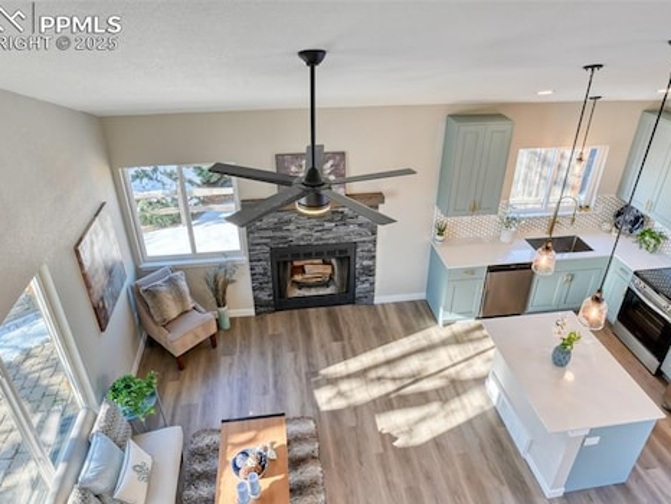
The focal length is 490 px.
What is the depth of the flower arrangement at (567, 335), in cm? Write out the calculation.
Edges: (567, 317), (567, 350)
Physical size ≈ 28.0 cm
Size in the image = 350 - 317 = 33 px
Depth = focal length · physical size / size in the image = 490 · 28.0 / 33 = 415.8 cm
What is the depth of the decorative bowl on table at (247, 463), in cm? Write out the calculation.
Edges: (231, 463), (268, 463)
Physical size ≈ 28.6 cm
Size in the image = 268 - 231 = 37 px
Depth = focal length · physical size / size in the image = 490 · 28.6 / 37 = 378.8 cm
